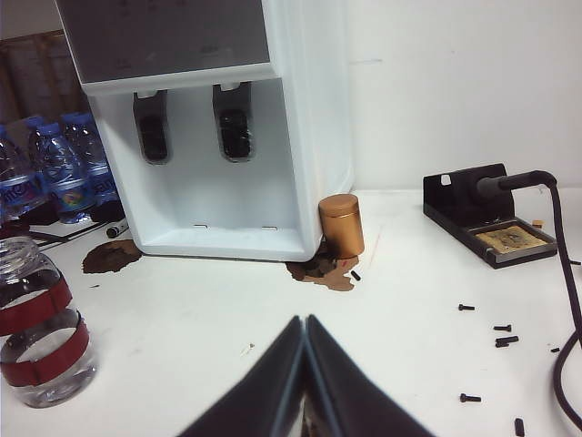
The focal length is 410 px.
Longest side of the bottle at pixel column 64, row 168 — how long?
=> My estimate is 164 mm.
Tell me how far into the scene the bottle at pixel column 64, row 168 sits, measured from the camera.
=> 684 mm, roughly.
